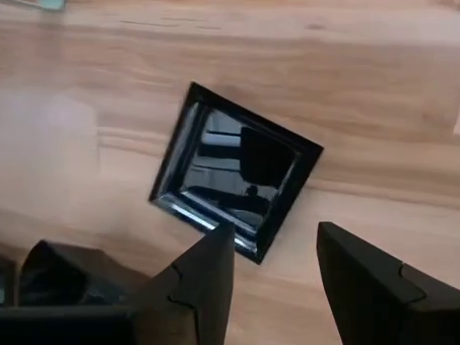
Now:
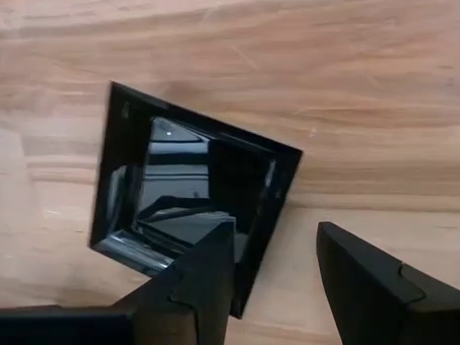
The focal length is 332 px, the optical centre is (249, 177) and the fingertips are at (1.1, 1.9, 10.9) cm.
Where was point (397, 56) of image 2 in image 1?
[391, 91]
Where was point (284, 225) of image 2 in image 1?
[298, 200]
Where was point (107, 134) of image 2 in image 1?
[179, 119]
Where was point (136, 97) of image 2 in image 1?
[204, 94]
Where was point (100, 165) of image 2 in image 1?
[169, 142]
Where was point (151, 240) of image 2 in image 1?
[193, 202]
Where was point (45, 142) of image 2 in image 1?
[115, 117]
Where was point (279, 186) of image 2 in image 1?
[301, 171]
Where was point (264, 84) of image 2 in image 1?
[299, 97]
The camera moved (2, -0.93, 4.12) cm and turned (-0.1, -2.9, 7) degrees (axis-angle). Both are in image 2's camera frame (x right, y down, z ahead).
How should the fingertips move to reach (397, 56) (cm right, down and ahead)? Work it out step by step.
Match in image 1: (391, 91)
Lens distortion: small
Without the rotation = (391, 91) rotated by (0.1, 2.9, -7) degrees = (399, 70)
Shift in y = 70 - 56 = 14 px
Pixels from centre = 70 - 177 = -107 px
Depth = (focal length * move down - pixels from centre * move ahead) / shift = (332 * (-0.93) - (-107) * 4.12) / 14 = (-308.76 - (-440.84)) / 14 = 132.08 / 14 = 9.4 cm
Right of the camera = (x - centre x) * depth / focal length = (397 - 249) * 9.4 / 332 = 4.2 cm
Down from the camera = (y - centre y) * depth / focal length = (56 - 177) * 9.4 / 332 = -3.4 cm
Offset = (right, down, depth) - fingertips = (4.2, -3.4, 9.4) - (1.1, 1.9, 10.9) = (3.1, -5.3, -1.5) cm
Is that point where the fingertips would close? no
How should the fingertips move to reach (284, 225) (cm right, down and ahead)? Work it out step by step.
Match in image 1: (298, 200)
Lens distortion: small
Without the rotation = (298, 200) rotated by (0.1, 2.9, -7) degrees = (318, 192)
Shift in x = 318 - 284 = 34 px
Pixels from centre = 318 - 249 = 69 px
Depth = (focal length * move right - pixels from centre * move ahead) / shift = (332 * 2 - 69 * 4.12) / 34 = (664 - 284.28) / 34 = 379.72 / 34 = 11.2 cm
Right of the camera = (x - centre x) * depth / focal length = (284 - 249) * 11.2 / 332 = 1.2 cm
Down from the camera = (y - centre y) * depth / focal length = (225 - 177) * 11.2 / 332 = 1.6 cm
Offset = (right, down, depth) - fingertips = (1.2, 1.6, 11.2) - (1.1, 1.9, 10.9) = (0.1, -0.3, 0.3) cm
Is that point where the fingertips would close? yes
